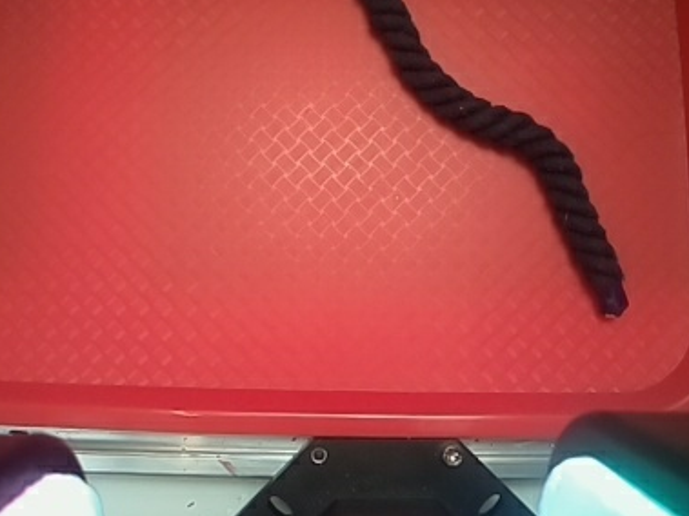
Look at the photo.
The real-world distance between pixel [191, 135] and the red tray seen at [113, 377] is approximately 12 cm.
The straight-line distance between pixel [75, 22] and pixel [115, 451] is 22 cm.
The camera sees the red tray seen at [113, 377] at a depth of 28 cm.
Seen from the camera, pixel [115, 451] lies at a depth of 28 cm.
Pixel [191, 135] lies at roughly 29 cm from the camera.
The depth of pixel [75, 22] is 30 cm.
